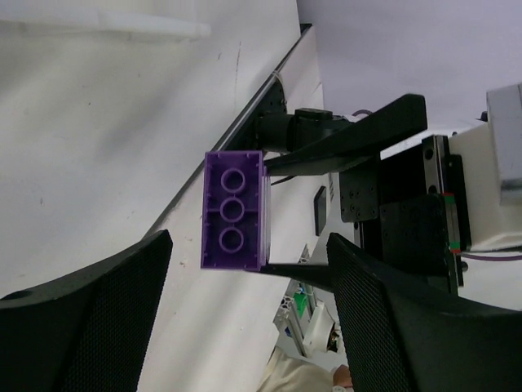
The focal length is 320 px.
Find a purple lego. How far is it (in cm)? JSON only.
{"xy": [236, 188], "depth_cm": 17.1}
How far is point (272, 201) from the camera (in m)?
0.641
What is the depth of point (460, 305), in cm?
6.8
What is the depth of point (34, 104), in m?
0.229
